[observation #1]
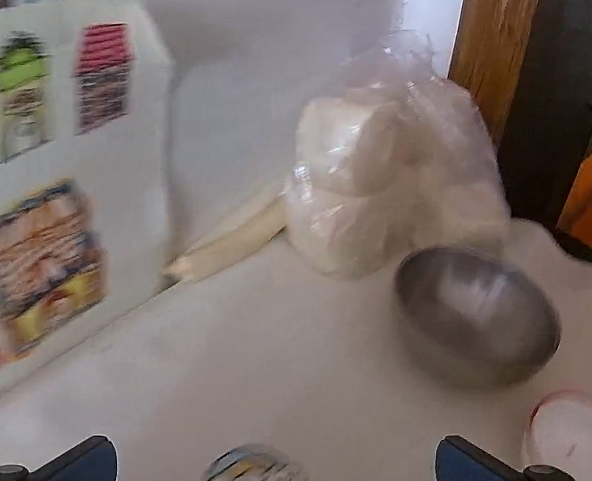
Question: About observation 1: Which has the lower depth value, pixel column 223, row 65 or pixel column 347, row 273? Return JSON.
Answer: {"value": "pixel column 223, row 65"}

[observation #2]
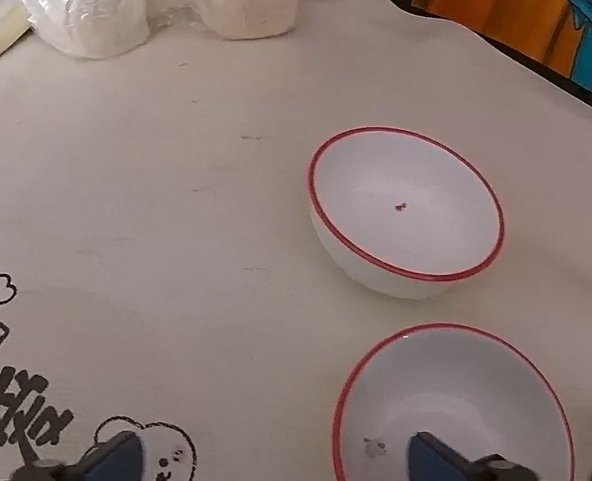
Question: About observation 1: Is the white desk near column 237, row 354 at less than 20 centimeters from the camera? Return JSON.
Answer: {"value": false}

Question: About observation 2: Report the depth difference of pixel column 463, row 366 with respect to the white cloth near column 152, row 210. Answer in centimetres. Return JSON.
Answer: {"value_cm": -5.6}

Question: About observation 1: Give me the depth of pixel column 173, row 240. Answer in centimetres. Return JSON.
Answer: {"value_cm": 35.6}

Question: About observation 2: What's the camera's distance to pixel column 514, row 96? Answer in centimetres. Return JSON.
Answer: {"value_cm": 35.4}

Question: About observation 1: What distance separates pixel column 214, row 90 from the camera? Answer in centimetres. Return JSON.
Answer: {"value_cm": 33.4}

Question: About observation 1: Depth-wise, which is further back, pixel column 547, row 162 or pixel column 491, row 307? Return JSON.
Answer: {"value": "pixel column 547, row 162"}

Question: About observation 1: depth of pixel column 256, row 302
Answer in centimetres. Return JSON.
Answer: {"value_cm": 36.3}

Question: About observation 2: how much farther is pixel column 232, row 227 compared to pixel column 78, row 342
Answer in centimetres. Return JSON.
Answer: {"value_cm": 4.7}

